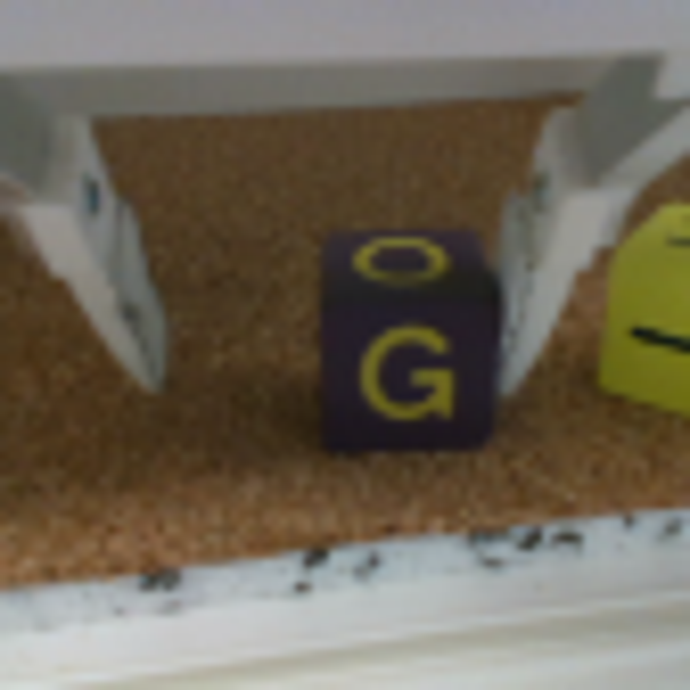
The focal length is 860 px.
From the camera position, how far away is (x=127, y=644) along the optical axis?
0.163 metres

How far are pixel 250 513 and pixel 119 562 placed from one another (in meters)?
0.026

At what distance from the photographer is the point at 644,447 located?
186 millimetres

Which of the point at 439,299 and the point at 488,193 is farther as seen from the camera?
the point at 488,193

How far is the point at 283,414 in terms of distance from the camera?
0.651 feet

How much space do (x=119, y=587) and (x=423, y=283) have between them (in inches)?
3.24

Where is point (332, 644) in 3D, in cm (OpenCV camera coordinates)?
(-0.4, 5.6, 16.2)

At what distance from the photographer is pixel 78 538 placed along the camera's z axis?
6.51 inches

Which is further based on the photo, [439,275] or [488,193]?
[488,193]

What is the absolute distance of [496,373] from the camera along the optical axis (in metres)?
0.179

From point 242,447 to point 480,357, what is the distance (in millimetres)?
55

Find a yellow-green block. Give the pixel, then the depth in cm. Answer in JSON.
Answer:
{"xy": [644, 299], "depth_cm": 18.8}

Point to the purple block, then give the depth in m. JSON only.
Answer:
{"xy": [406, 340], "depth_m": 0.172}

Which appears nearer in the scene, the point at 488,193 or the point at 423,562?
the point at 423,562

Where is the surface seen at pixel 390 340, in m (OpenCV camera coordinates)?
(0.007, -0.001, 0.172)

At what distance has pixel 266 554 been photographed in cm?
16.3

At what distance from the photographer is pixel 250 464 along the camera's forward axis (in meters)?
0.183

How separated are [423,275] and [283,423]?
0.049 m

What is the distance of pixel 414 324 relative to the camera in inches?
6.70
